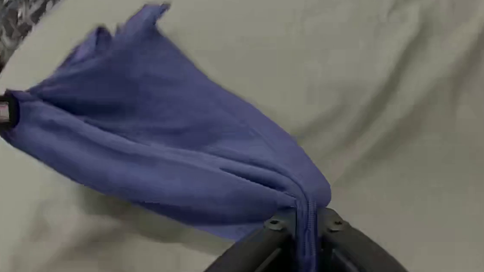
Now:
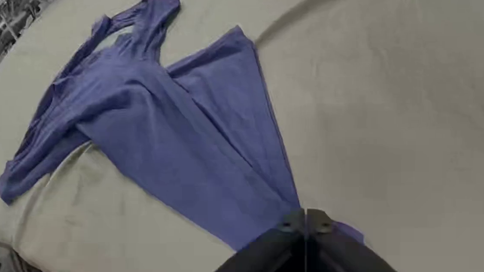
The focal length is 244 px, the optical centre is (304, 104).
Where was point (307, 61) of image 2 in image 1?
[422, 168]
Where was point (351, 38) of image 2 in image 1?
[475, 118]
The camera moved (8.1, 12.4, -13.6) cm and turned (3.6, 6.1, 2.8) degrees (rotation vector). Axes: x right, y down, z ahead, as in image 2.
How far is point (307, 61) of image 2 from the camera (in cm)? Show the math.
In image 1: (422, 168)
Lens distortion: too large to triangulate
Estimated depth ≈ 33.6 cm
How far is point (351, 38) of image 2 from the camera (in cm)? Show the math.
In image 1: (475, 118)
Lens distortion: too large to triangulate
Estimated depth ≈ 36.7 cm
